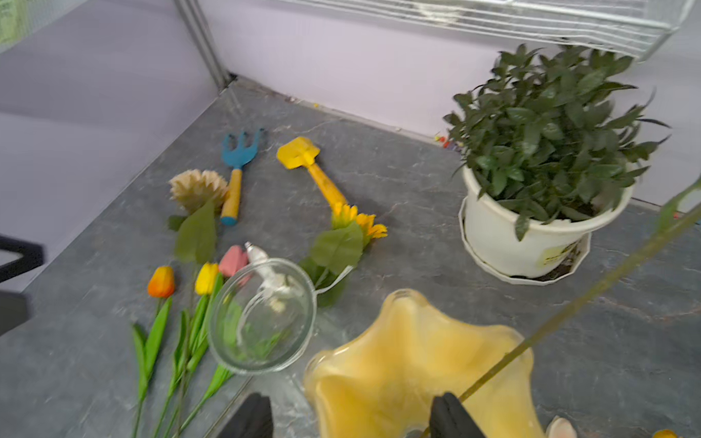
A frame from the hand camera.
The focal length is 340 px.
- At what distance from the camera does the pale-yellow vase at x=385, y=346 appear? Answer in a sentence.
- It's 23.0 cm away.
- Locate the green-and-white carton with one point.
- No green-and-white carton in view, so I can't say.
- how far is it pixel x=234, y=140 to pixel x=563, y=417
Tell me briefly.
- Best guess: 66.1 cm.
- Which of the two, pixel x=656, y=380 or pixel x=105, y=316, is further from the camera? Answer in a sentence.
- I think pixel x=105, y=316.
